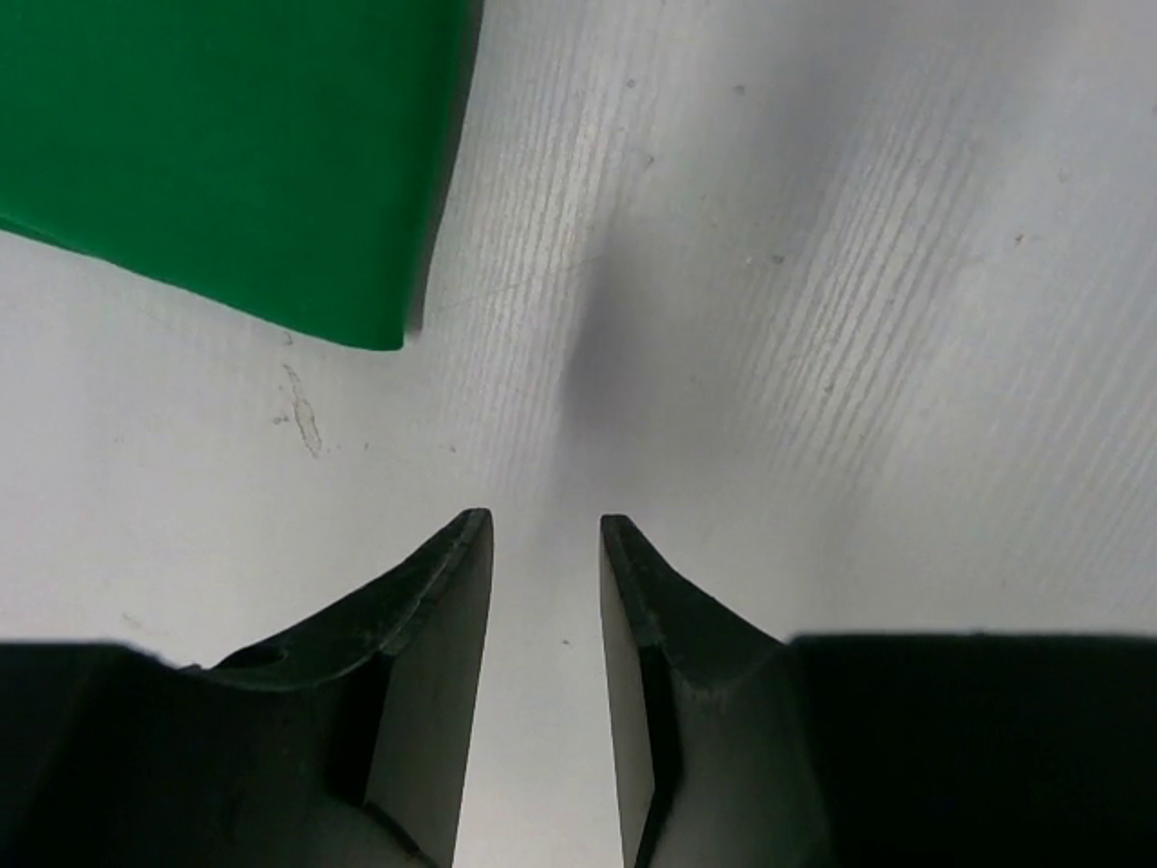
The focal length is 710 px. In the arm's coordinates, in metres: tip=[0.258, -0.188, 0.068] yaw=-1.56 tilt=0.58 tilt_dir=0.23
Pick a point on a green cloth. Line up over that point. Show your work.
Green cloth: at (243, 152)
Spot straight below the gripper: (578, 449)
Offset right in the picture ≈ -0.084 m
Offset up in the picture ≈ 0.077 m
Picture right, in the arm's axes = (cos(yaw), sin(yaw)) = (cos(-1.56), sin(-1.56)) = (0.011, -1.000)
Picture up, in the arm's axes = (-sin(yaw), cos(yaw)) = (1.000, 0.011)
Move = offset right · picture right + offset up · picture up = -0.084 · (0.011, -1.000) + 0.077 · (1.000, 0.011) = (0.076, 0.085) m
Goal = tip + move = (0.258, -0.188) + (0.076, 0.085) = (0.334, -0.103) m
Length of the move = √(0.076² + 0.085²) = 0.114 m
Lined up before the move (within 0.02 m)? 0.114 ≥ 0.02, so no
